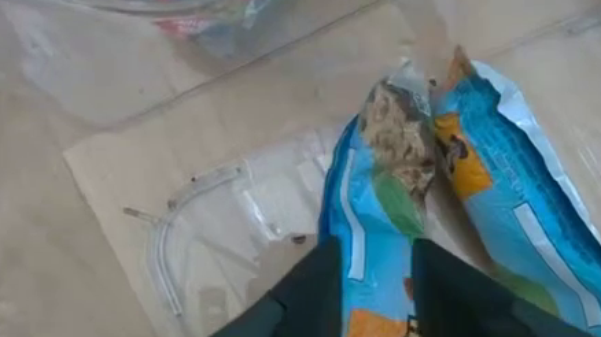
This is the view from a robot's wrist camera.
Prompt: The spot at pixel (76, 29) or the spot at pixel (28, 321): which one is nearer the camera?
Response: The spot at pixel (28, 321) is in front.

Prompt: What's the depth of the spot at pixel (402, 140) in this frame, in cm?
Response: Estimated at 13.5cm.

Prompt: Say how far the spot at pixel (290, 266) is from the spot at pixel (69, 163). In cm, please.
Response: I'd say 9.0cm.

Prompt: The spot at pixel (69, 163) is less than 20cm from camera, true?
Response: yes

